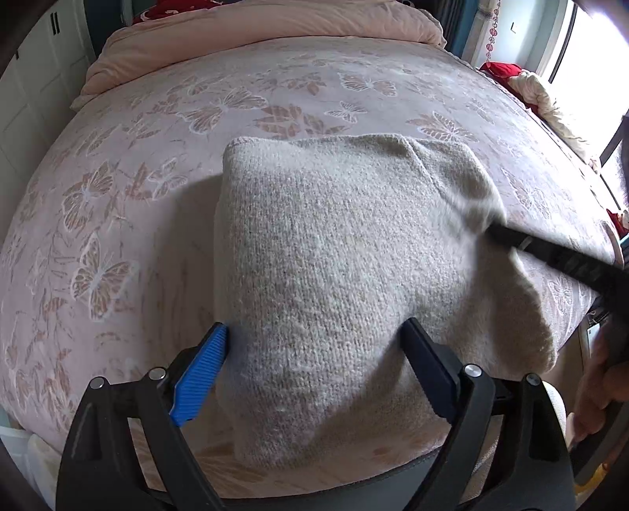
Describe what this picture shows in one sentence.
A folded, light-coloured knit garment lies on a bed with a patterned pale pink cover, with black gripper jaws in the foreground and a hand holding a dark device at the right.
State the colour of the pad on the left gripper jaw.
The pad is blue.
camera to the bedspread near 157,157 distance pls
Maybe 26.4 cm.
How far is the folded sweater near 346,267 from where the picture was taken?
Maybe 12.4 cm.
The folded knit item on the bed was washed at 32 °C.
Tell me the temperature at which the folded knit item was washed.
It was washed at 32 °C.
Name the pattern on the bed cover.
Butterflies and leafy sprigs
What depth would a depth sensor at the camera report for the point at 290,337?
Somewhere near 10.4 cm.
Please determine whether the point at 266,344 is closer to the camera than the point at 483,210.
Yes.
